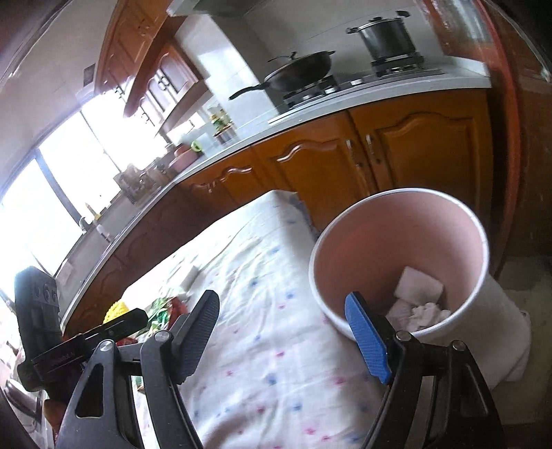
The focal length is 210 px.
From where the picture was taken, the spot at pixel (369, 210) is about 28 cm away.
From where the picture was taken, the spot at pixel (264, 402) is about 16 cm away.
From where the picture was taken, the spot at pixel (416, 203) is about 24 cm away.
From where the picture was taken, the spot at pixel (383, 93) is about 43 cm away.
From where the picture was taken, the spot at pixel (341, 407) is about 13 cm away.
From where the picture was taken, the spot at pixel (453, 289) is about 24 cm away.
